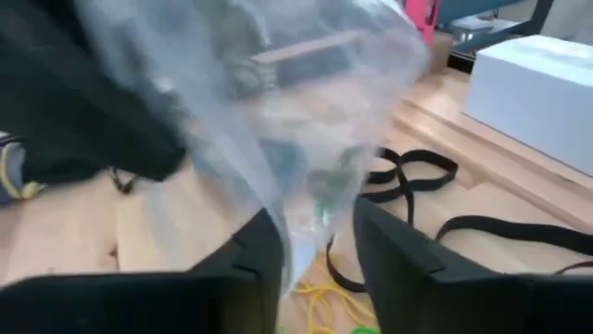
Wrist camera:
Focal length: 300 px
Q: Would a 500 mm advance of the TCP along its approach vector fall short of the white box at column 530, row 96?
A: No.
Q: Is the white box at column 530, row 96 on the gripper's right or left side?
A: Right.
